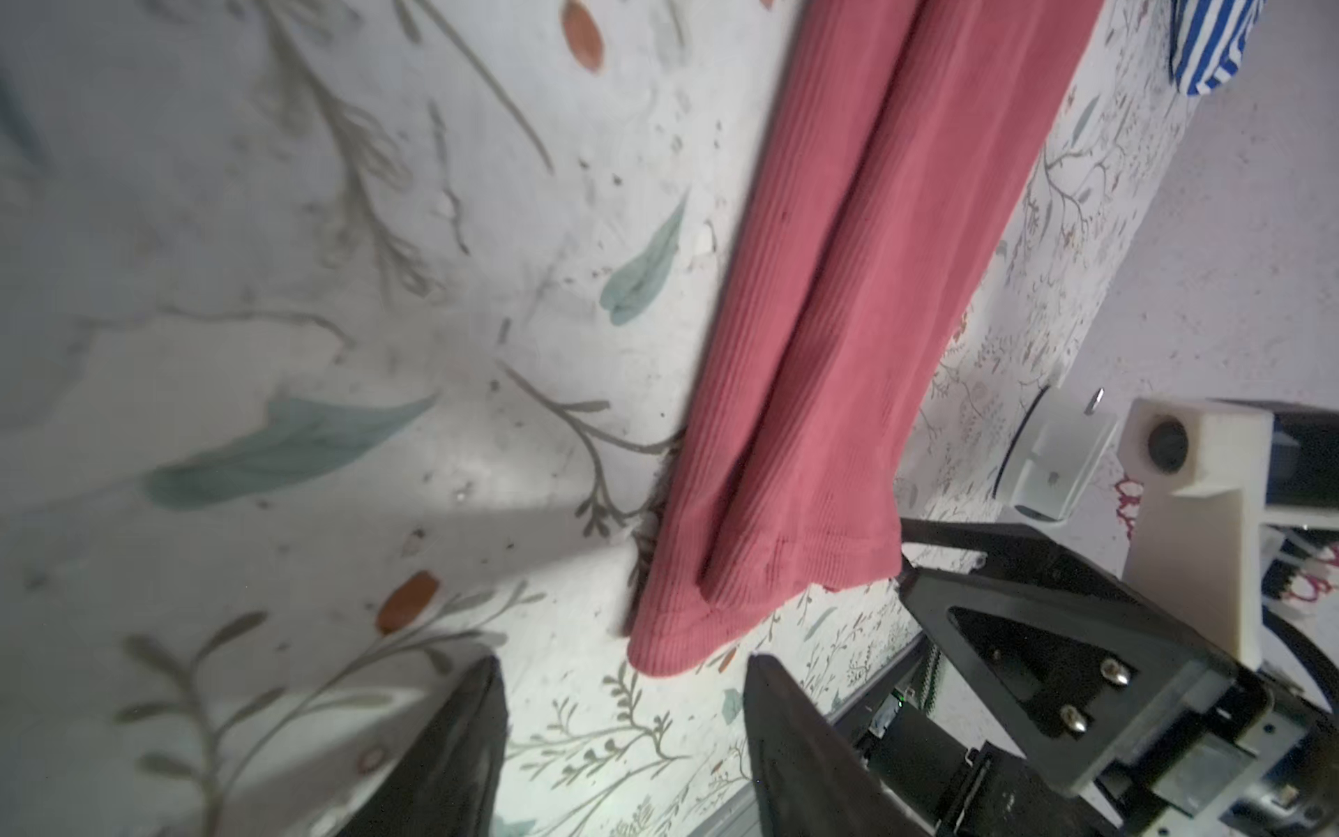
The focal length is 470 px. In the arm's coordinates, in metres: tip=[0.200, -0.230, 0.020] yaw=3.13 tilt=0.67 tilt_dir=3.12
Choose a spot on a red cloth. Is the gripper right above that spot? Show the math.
Red cloth: at (923, 91)
Spot straight below the gripper: (589, 633)
Gap right in the image ≈ 0.086 m
Gap up in the image ≈ 0.100 m
Image right, in the arm's axes = (cos(yaw), sin(yaw)) = (cos(3.13), sin(3.13)) = (-1.000, 0.012)
Image up, in the arm's axes = (-sin(yaw), cos(yaw)) = (-0.012, -1.000)
Move = gap right · image right + gap up · image up = 0.086 · (-1.000, 0.012) + 0.100 · (-0.012, -1.000) = (-0.087, -0.099) m
Goal = tip + move = (0.200, -0.230) + (-0.087, -0.099) = (0.113, -0.329) m
Distance to move = √((-0.087)² + (-0.099)²) = 0.132 m
Lined up (within 0.02 m)? 0.132 ≥ 0.02, so no
